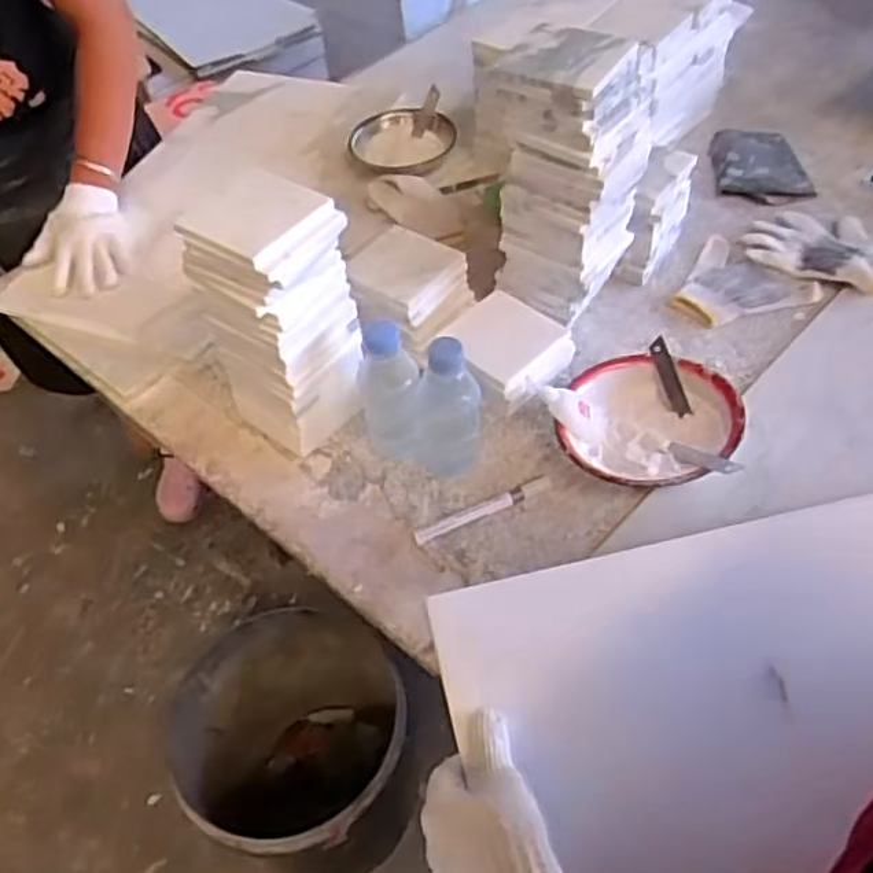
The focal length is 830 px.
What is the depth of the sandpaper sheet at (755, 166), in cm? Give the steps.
Endpoints: (710, 163), (806, 171)
Real size ≈ 12.8 cm
Size in the image = √((806 − 710)² + (171 − 163)²) = 96 px
Depth = focal length × real size ÷ size in the image = 830 × 12.8 ÷ 96 = 110.7 cm
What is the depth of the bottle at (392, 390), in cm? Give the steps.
Endpoints: (391, 321), (386, 456)
Real size ≈ 13.4 cm
Size in the image = √((391 − 386)² + (456 − 321)²) = 135 px
Depth = focal length × real size ÷ size in the image = 830 × 13.4 ÷ 135 = 82.4 cm
